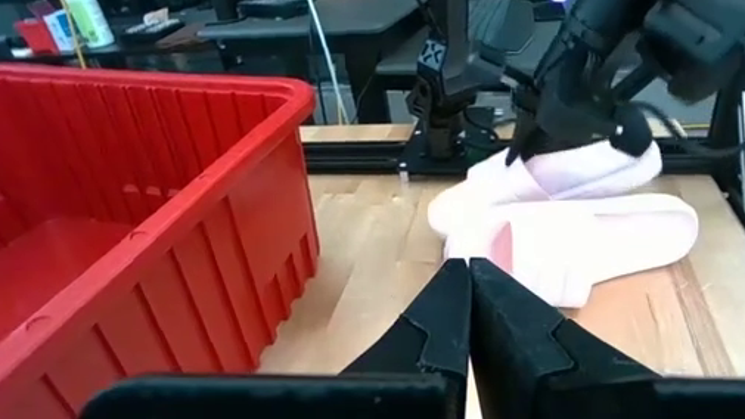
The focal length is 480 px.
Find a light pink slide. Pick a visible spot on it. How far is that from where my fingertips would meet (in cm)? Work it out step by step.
Where the fingertips would meet: at (464, 282), depth: about 11.0 cm
Light pink slide: at (571, 244), depth: about 46.5 cm
Forward = object depth - fingertip depth = 46.5 - 11.0 = 35.5 cm
Right of the fingertips: about 13.8 cm
Down from the fingertips: about 2.5 cm
Straight-line distance = sqrt(forward^2 + right^2 + down^2) = sqrt(35.5^2 + 13.8^2 + 2.5^2) = 38.2 cm
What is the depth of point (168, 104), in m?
0.506
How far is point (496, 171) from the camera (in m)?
0.512
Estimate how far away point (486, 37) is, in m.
0.986
